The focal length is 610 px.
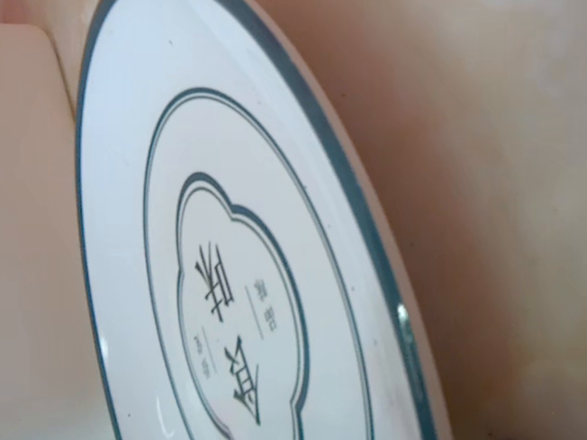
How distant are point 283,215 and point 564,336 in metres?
0.06

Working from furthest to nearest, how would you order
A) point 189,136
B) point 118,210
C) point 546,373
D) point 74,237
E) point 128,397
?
point 74,237 > point 128,397 > point 118,210 > point 189,136 > point 546,373

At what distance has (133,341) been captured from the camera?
0.727 ft

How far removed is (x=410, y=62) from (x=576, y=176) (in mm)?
35

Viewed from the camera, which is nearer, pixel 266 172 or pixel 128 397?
pixel 266 172

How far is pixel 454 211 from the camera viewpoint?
0.10 m

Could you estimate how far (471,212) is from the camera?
0.09 metres

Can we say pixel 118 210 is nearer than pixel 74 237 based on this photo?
Yes

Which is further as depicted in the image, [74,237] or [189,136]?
[74,237]

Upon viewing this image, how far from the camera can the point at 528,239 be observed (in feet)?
0.28

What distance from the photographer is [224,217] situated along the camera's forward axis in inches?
5.98

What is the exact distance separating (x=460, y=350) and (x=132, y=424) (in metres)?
0.16

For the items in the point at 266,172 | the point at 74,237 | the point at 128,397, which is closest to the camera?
the point at 266,172

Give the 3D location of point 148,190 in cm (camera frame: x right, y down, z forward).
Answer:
(-4.0, -0.9, 18.6)

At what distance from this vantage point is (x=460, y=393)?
0.338ft

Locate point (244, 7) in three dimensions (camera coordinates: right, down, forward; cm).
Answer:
(-0.8, -3.4, 10.3)

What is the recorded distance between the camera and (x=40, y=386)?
24.0 cm

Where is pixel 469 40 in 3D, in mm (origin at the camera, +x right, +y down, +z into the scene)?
(27, -26, 86)

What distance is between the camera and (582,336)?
80 millimetres

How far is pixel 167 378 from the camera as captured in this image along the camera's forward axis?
0.682 feet

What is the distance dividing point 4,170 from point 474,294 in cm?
21.0

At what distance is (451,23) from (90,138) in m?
0.14
